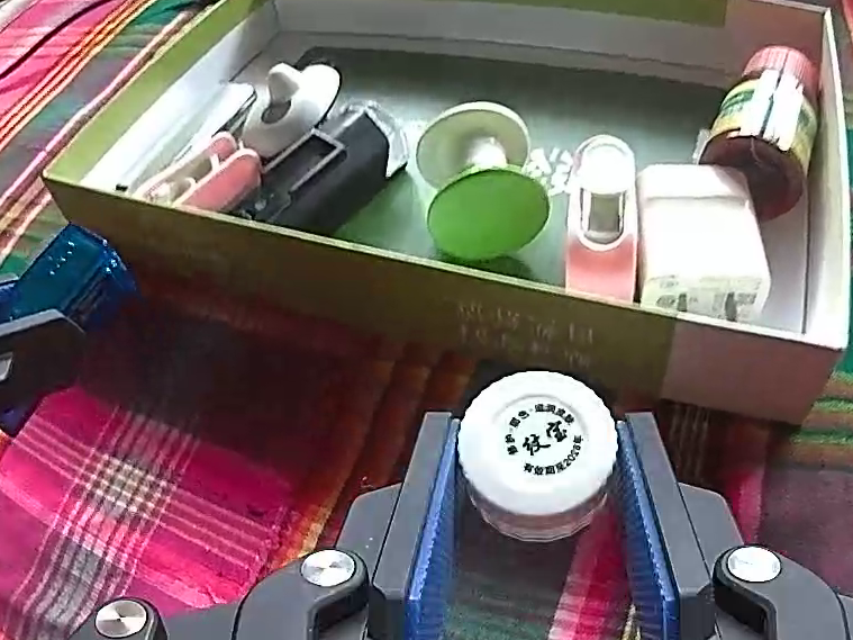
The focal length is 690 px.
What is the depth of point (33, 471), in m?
0.16
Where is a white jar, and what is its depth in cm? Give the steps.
Pixel: (536, 447)
Endpoints: (538, 371), (538, 542)
Size in pixels = 542 - 371 = 171 px
Actual size ≈ 2.9 cm
Depth = focal length * actual size / size in pixels = 690 * 2.9 / 171 = 11.7 cm
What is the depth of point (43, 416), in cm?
16.9
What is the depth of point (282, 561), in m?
0.14
